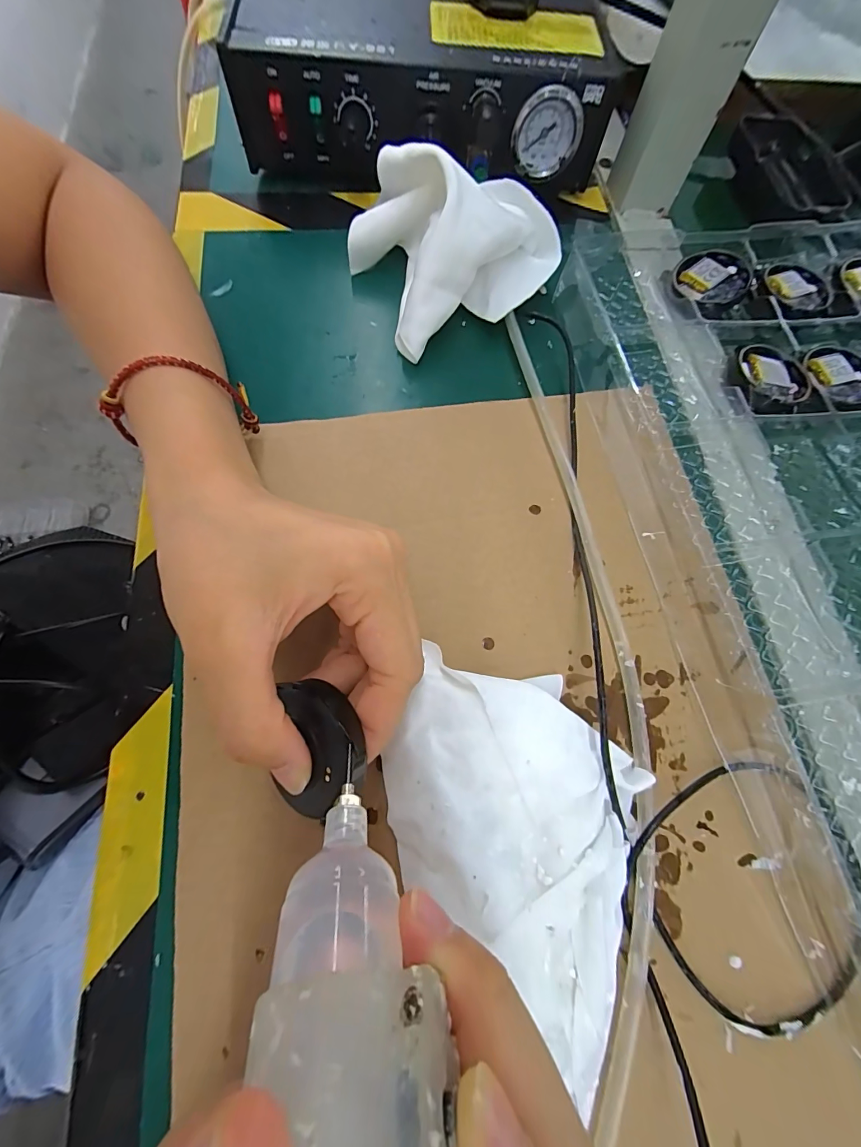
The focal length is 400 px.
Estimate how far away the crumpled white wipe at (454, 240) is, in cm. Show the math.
Edge pixels: (386, 145), (496, 323)
Real span ≈ 12.1 cm
Span in the image = √((496 - 386)² + (323 - 145)²) = 209 px
Distance = focal length × real span / span in the image = 400 × 12.1 / 209 = 23.2 cm
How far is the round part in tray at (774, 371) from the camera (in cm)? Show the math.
Edge pixels: (737, 352), (809, 398)
Real span ≈ 5.1 cm
Span in the image = √((809 - 737)² + (398 - 352)²) = 85 px
Distance = focal length × real span / span in the image = 400 × 5.1 / 85 = 24.0 cm
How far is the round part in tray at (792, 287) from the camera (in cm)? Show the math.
Edge pixels: (765, 289), (829, 289)
Real span ≈ 4.2 cm
Span in the image = 829 - 765 = 64 px
Distance = focal length × real span / span in the image = 400 × 4.2 / 64 = 26.2 cm
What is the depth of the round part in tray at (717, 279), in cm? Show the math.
Edge pixels: (673, 278), (752, 278)
Real span ≈ 5.1 cm
Span in the image = 752 - 673 = 79 px
Distance = focal length × real span / span in the image = 400 × 5.1 / 79 = 25.8 cm
